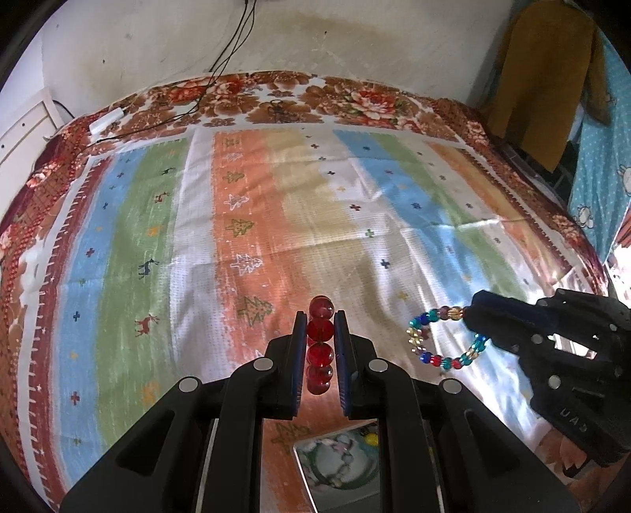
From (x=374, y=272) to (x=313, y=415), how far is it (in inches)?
7.93

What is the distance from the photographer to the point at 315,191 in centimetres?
41.2

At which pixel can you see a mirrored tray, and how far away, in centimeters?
[343, 466], 17.4 centimeters

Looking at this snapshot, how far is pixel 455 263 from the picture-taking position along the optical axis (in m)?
0.362

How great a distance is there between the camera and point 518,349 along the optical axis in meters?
0.086

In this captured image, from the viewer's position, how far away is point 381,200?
429 mm

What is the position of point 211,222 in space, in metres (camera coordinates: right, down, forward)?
(-0.163, -0.057, 0.339)

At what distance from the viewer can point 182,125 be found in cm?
51.8

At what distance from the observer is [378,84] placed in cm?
80.0

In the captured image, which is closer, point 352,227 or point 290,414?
point 290,414

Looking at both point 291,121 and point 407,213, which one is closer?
point 407,213

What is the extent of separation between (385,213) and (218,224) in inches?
10.86

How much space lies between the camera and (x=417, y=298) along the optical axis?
12.14 inches

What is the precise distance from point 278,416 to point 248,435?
19 millimetres

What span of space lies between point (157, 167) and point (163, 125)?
0.810ft

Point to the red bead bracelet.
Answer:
(320,347)

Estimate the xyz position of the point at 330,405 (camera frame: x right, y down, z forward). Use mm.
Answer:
(11, 149, 217)

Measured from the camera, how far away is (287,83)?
2.242 feet
